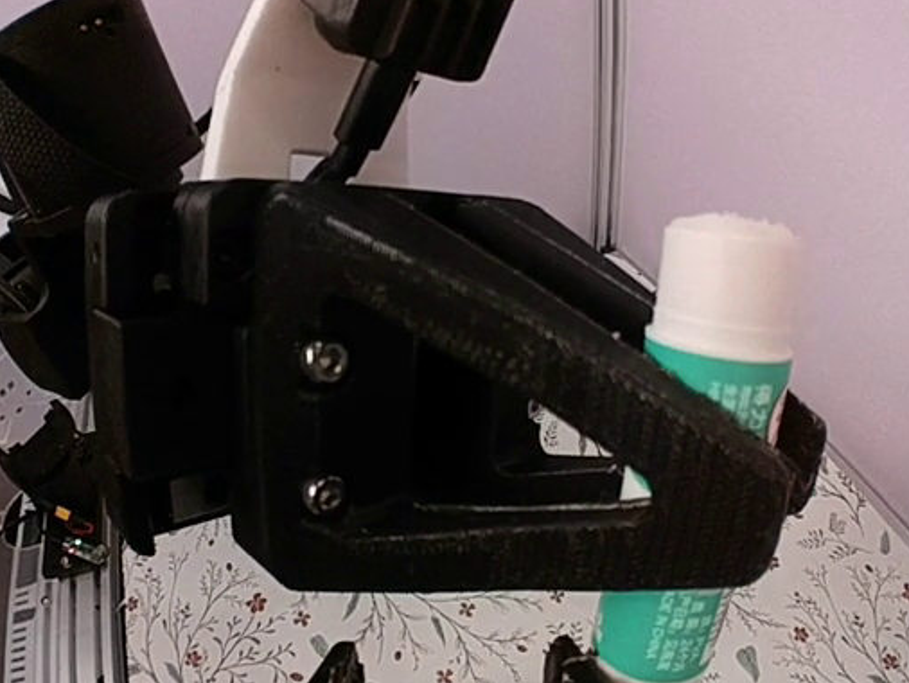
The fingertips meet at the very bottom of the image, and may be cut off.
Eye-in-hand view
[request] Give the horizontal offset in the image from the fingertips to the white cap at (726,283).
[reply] 3.0 cm to the right
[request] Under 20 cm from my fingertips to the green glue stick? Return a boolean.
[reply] True
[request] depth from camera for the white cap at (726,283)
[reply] 6.4 cm
